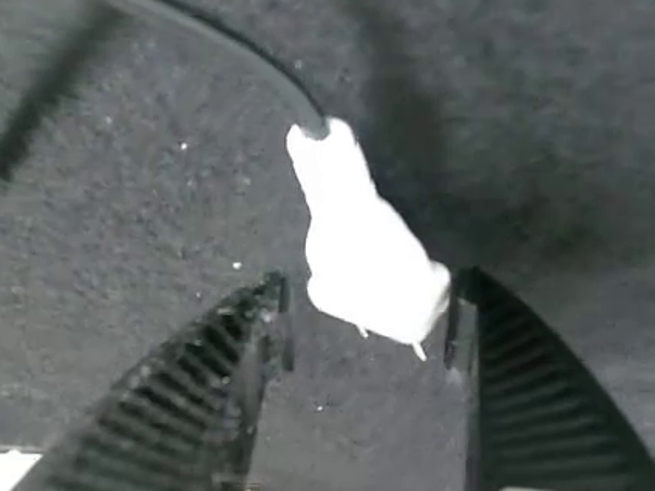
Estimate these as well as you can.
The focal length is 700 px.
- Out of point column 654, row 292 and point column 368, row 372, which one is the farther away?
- Point column 368, row 372
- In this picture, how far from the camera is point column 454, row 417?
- About 15.9 cm
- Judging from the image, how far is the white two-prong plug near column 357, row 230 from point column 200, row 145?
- About 3.1 cm
